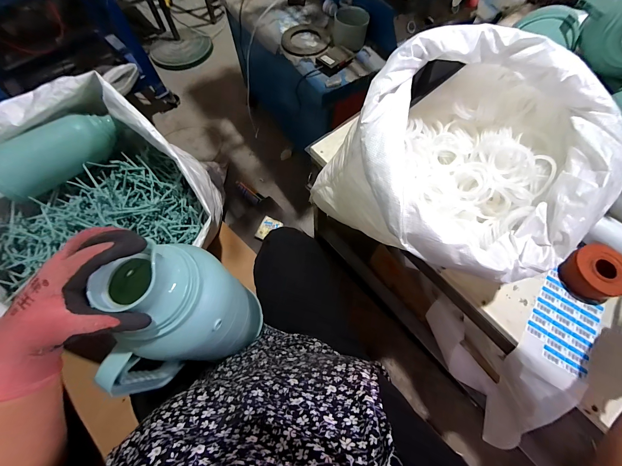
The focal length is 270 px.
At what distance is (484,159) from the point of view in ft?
1.484

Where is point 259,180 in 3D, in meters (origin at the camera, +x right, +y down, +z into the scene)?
(-0.258, -0.265, 1.353)

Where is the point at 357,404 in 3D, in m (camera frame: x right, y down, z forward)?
(0.045, 0.167, 0.261)

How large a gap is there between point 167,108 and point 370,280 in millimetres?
1459

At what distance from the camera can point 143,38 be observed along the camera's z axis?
1706mm

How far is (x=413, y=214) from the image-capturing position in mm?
374

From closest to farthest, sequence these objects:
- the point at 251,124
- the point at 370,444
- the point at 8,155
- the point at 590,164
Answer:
the point at 370,444 → the point at 590,164 → the point at 8,155 → the point at 251,124

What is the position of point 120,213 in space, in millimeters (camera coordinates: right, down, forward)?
(-561, -57, 789)

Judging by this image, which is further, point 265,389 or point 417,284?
point 417,284

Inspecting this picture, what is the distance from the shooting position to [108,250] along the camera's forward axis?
9.82 inches

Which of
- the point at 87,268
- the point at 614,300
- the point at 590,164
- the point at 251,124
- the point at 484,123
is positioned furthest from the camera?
the point at 251,124

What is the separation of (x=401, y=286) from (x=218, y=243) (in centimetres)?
70.1

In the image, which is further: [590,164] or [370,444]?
[590,164]

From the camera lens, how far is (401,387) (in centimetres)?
85.1

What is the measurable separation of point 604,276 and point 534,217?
0.861 feet

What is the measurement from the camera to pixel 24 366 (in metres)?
0.248

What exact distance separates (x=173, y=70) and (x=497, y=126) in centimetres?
182.3

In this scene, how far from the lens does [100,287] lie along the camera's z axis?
0.273 meters

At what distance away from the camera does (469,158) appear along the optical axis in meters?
0.477

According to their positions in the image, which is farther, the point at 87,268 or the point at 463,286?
the point at 463,286

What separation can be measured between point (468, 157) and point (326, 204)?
0.898 feet

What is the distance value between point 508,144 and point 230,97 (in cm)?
173.1

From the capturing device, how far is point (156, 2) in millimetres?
1629
